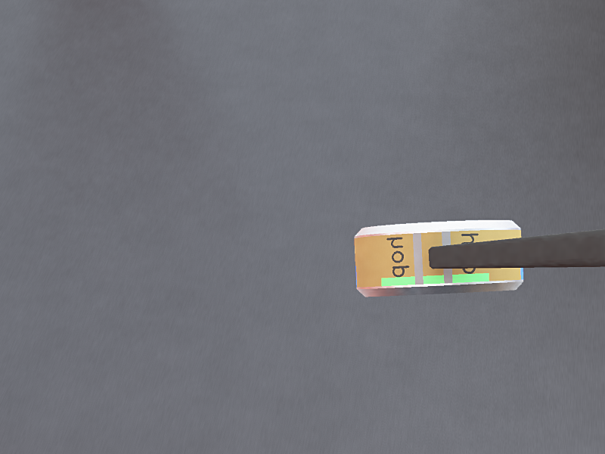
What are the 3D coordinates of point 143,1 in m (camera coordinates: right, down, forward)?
(-0.290, -0.412, 2.807)

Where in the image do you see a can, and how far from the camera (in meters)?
[407,259], 0.749 meters

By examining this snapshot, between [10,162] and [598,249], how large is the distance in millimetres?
1853

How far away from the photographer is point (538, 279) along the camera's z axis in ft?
7.250

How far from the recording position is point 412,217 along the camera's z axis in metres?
2.321

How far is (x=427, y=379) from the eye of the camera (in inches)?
81.04

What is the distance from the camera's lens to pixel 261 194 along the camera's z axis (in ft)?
7.766

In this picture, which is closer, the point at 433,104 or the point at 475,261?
the point at 475,261

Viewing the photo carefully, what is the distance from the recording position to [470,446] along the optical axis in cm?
196.5

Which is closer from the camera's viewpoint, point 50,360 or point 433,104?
point 50,360

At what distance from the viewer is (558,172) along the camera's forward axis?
240.1cm

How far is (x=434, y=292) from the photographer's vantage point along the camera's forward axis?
2.455 feet

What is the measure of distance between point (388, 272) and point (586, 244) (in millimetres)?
108

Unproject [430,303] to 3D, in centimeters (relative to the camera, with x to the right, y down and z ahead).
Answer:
(18.1, 10.7, 217.4)

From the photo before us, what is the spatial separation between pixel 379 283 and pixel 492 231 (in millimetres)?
61

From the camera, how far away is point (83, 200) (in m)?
2.362

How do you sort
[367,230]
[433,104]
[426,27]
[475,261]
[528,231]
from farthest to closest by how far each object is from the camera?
1. [426,27]
2. [433,104]
3. [528,231]
4. [367,230]
5. [475,261]

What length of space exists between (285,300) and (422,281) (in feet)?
4.722
